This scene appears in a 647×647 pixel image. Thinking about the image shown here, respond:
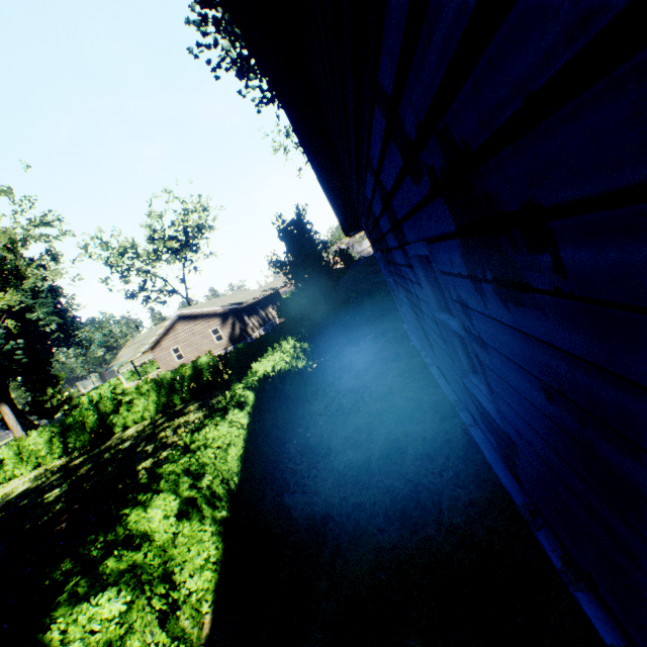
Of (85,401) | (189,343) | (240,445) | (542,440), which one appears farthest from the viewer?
(85,401)

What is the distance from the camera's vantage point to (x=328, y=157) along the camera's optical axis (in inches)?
278

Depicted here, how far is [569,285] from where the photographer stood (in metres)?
0.87

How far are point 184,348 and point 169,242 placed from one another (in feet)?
63.5

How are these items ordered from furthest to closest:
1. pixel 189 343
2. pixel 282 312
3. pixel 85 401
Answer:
1. pixel 85 401
2. pixel 189 343
3. pixel 282 312

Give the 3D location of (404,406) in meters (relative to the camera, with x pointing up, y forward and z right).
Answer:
(-1.98, 7.70, 1.94)

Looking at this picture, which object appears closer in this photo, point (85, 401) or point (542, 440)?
point (542, 440)

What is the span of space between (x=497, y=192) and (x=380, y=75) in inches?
42.8

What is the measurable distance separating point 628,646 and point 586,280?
2.40m

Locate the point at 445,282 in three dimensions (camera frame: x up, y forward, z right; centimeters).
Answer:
(29, 230, 86)

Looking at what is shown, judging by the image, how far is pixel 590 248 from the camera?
2.40 ft

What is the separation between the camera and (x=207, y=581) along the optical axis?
488 cm

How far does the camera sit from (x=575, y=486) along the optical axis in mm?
1533

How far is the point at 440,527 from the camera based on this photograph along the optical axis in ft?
14.1

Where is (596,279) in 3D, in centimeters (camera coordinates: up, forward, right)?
(10, 76, 64)

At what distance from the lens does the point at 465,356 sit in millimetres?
3404

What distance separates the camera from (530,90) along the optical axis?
70 cm

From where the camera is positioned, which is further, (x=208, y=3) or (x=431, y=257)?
(x=208, y=3)

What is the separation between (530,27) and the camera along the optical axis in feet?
2.06

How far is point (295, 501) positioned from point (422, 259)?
524 cm

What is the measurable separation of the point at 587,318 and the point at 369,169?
9.86 ft

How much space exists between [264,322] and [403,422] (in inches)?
1345

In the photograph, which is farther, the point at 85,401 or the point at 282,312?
the point at 85,401
